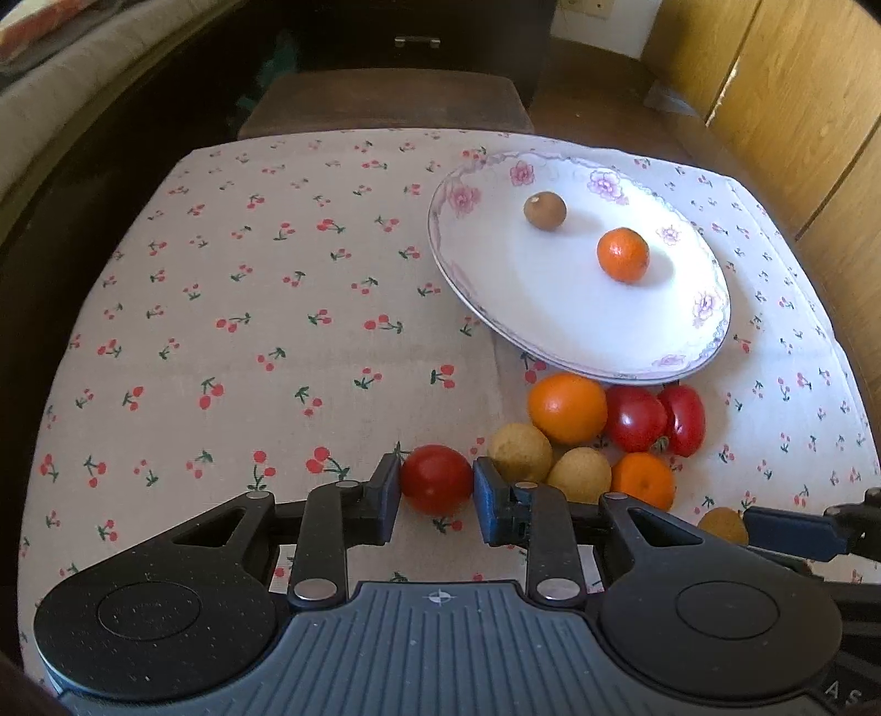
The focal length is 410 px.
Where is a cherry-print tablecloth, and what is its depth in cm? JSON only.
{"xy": [248, 309], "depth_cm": 20.4}
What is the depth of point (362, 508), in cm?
10.5
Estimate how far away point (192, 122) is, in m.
0.355
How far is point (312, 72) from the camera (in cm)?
37.0
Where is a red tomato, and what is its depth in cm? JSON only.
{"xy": [436, 479], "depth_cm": 14.2}
